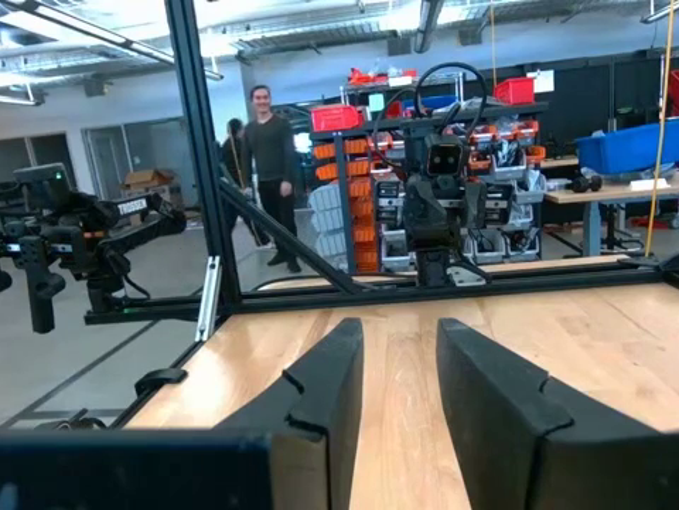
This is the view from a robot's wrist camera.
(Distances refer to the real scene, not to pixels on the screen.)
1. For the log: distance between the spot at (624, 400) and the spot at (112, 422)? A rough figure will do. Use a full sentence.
Measured in 3D, the distance from the spot at (624, 400) to the spot at (112, 422) is 521 mm.
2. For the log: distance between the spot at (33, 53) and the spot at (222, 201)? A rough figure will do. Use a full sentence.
Measured in 3D, the distance from the spot at (33, 53) to the spot at (222, 201) is 5319 mm.
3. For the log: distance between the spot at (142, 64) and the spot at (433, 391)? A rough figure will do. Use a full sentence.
Measured in 3D, the distance from the spot at (142, 64) to the spot at (433, 391) is 5537 mm.
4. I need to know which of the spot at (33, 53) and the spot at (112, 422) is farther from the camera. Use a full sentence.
Seen from the camera, of the spot at (33, 53) and the spot at (112, 422) the further one is the spot at (33, 53).
